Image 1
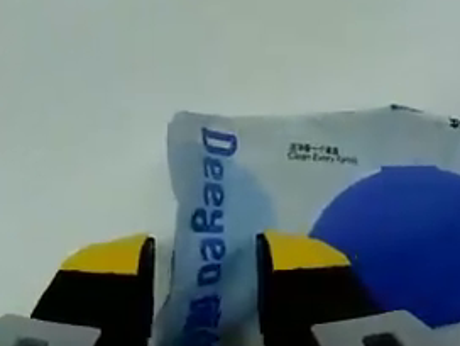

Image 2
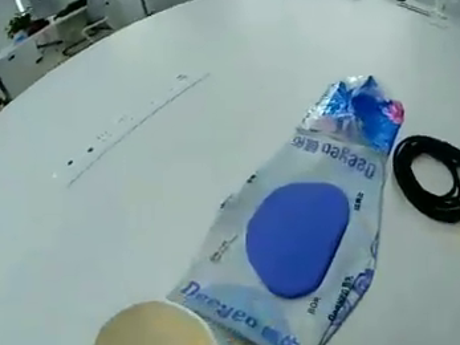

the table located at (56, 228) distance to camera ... 264 mm.
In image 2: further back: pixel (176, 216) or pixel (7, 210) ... Pixel (7, 210).
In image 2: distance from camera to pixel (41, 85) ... 634 mm.
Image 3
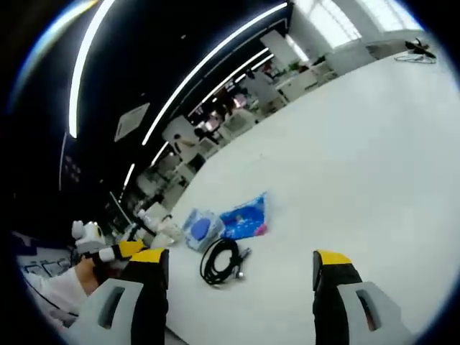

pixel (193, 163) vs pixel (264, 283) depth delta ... 3345 mm.
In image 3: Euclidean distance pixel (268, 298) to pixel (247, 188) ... 320 mm.
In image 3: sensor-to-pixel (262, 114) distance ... 2724 mm.
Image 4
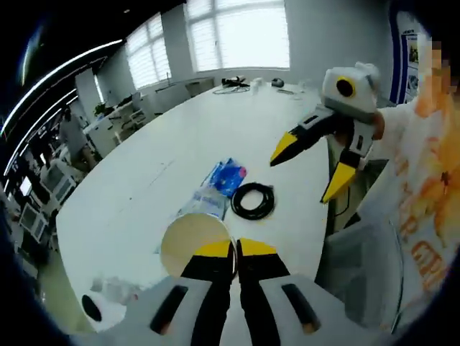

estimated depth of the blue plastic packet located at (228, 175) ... 468 mm.
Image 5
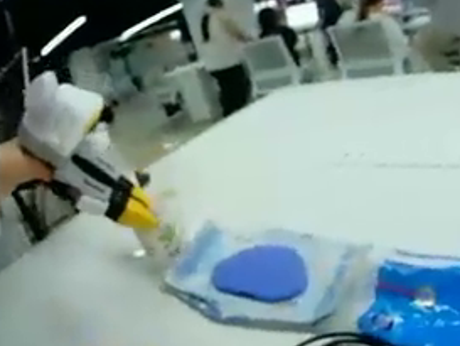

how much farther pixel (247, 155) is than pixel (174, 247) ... 296 mm.
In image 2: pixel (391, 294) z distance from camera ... 177 mm.
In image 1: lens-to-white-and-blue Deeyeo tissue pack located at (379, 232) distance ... 136 mm.
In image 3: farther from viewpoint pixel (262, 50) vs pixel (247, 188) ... Pixel (262, 50).
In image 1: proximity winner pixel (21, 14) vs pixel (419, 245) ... Pixel (419, 245).
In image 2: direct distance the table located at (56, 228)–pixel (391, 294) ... 334 mm.
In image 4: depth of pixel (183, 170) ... 528 mm.
